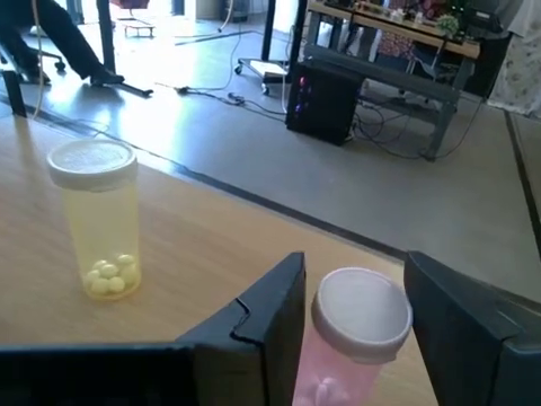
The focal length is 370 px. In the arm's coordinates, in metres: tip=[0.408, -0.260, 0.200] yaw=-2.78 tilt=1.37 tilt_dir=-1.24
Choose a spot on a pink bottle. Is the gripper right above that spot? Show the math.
Pink bottle: pixel (346, 332)
Going straight down, the gripper lands at: (327, 377)
Gap right in the image ~ -0.005 m, ignoring height (the point only appears right of the landing spot because of the viewpoint)
Gap up in the image ~ -0.024 m, ignoring height (the point only appears above the landing spot because of the viewpoint)
Image right, in the arm's axes = (cos(yaw), sin(yaw)) = (cos(-2.78), sin(-2.78)) = (-0.935, -0.354)
Image up, in the arm's axes = (-sin(yaw), cos(yaw)) = (0.354, -0.935)
Move = gap right * image right + gap up * image up = -0.005 * (-0.935, -0.354) + (-0.024) * (0.354, -0.935) = (-0.004, 0.024) m
New position = tip + move = (0.408, -0.260) + (-0.004, 0.024) = (0.404, -0.236) m
Distance to move = sqrt((-0.004)**2 + 0.024**2) = 0.024 m
Lined up (within 0.02 m)? 0.024 >= 0.02, so no
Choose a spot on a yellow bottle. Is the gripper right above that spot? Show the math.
Yellow bottle: pixel (96, 218)
Going straight down, the gripper lands at: (327, 377)
Gap right in the image ~ -0.091 m
Gap up in the image ~ 0.023 m
Image right, in the arm's axes = (cos(yaw), sin(yaw)) = (cos(-2.78), sin(-2.78)) = (-0.935, -0.354)
Image up, in the arm's axes = (-sin(yaw), cos(yaw)) = (0.354, -0.935)
Move = gap right * image right + gap up * image up = -0.091 * (-0.935, -0.354) + 0.023 * (0.354, -0.935) = (0.093, 0.011) m
New position = tip + move = (0.408, -0.260) + (0.093, 0.011) = (0.501, -0.249) m
Distance to move = sqrt(0.093**2 + 0.011**2) = 0.094 m
Lined up (within 0.02 m)? 0.094 >= 0.02, so no
